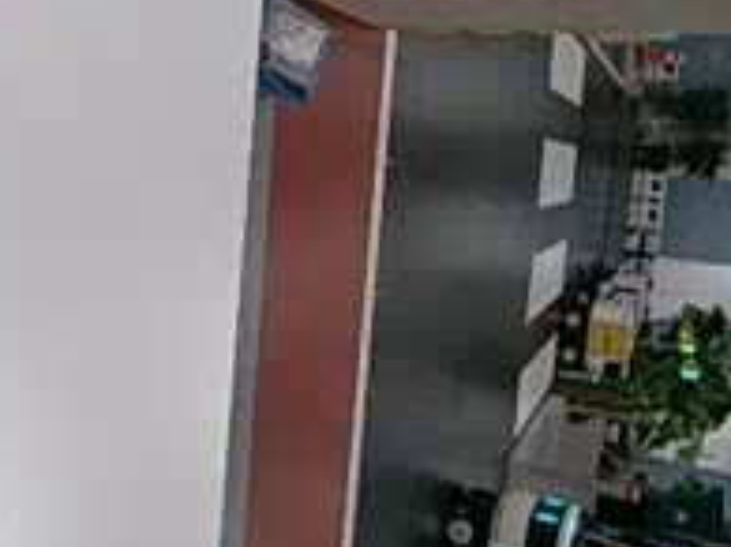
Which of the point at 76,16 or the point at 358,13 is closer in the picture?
the point at 76,16

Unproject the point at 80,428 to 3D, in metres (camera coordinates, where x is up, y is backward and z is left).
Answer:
(-0.075, -0.386, 0.138)

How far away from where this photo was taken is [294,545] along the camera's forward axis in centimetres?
285.7

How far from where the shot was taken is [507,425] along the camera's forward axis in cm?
663.8

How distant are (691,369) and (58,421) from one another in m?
9.413

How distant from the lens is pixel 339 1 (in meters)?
2.358

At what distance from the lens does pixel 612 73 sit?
1082.0 cm

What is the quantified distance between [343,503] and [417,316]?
1026 millimetres

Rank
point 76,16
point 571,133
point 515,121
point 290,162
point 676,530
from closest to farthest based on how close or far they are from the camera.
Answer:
1. point 76,16
2. point 290,162
3. point 515,121
4. point 676,530
5. point 571,133

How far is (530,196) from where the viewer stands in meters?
6.376

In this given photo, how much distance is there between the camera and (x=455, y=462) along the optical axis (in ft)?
16.683

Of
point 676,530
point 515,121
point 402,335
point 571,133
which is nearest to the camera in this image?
point 402,335

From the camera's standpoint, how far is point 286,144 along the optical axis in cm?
236.7

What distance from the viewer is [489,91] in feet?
15.498

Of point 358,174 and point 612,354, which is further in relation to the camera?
point 612,354

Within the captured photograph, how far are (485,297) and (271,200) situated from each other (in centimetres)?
315.0

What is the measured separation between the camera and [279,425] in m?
2.585

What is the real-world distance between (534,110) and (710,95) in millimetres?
9466

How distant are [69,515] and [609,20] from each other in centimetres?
235.0

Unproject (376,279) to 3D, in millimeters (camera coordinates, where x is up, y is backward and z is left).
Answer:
(-18, -3285, -37)

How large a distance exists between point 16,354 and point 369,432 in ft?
10.503

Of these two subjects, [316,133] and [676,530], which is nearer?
[316,133]

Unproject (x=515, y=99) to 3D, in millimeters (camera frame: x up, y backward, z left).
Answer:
(1160, -5435, -980)
